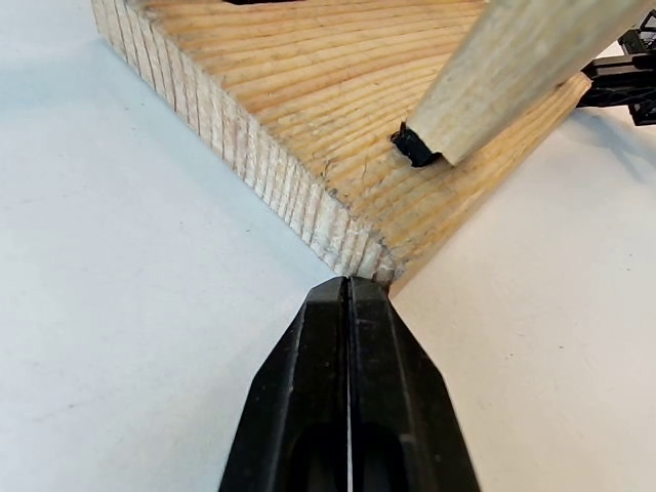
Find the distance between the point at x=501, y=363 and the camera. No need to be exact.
111 millimetres
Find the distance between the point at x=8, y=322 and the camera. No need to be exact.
75 millimetres
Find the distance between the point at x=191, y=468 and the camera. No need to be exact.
72 millimetres
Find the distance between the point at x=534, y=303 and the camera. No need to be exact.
128 millimetres
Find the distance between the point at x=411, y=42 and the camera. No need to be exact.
144 millimetres
